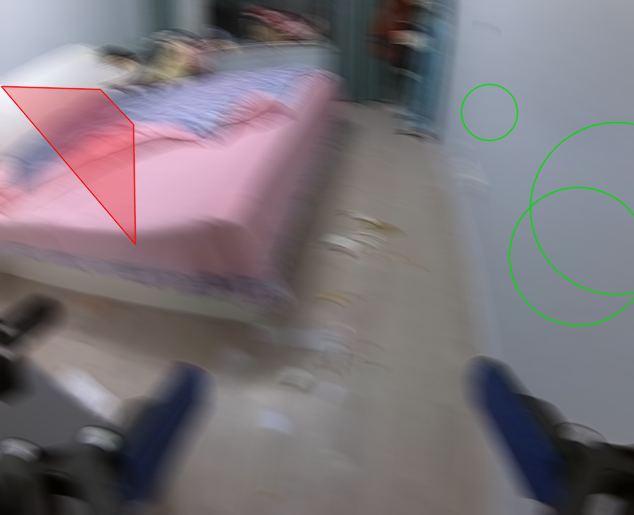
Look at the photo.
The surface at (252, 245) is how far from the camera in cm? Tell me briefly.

91.9 centimetres or so.

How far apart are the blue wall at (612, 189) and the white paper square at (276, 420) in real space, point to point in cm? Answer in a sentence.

I get 102.9 centimetres.

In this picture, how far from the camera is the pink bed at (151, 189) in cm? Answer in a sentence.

I'd say 99.5 centimetres.

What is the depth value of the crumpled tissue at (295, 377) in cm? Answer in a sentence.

Its depth is about 101.6 centimetres.

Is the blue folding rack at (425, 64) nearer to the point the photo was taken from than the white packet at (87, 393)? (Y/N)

N

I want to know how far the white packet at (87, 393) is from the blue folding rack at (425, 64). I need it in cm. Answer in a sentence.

I'd say 257.8 centimetres.

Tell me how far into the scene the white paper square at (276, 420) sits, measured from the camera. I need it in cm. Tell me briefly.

Close to 91.2 centimetres.

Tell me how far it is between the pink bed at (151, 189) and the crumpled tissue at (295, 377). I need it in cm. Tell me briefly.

77.7 centimetres

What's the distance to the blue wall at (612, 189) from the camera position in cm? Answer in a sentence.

It's about 40.6 centimetres away.

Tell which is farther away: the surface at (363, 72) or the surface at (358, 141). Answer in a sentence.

The surface at (363, 72) lies farther out.

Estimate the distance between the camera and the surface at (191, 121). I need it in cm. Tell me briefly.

About 129.8 centimetres.

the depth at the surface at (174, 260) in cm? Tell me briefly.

Somewhere near 92.7 centimetres.

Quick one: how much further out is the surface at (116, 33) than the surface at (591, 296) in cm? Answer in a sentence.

The surface at (116, 33) sits 187.5 centimetres further back.

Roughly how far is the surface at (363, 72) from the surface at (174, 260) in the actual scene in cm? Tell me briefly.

Somewhere around 251.3 centimetres.

